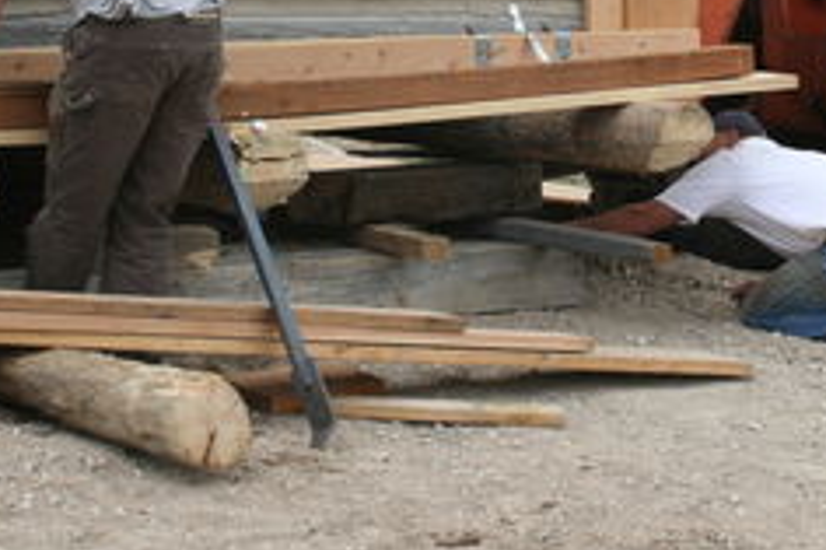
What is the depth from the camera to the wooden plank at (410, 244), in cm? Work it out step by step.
Edges: (357, 232), (452, 253)
Real size across the view ≈ 34.7 cm
Apparent size = √((452 − 357)² + (253 − 232)²) = 97 px
Focal length ≈ 2490 px
Distance = focal length × real size / apparent size = 2490 × 34.7 / 97 = 890.8 cm
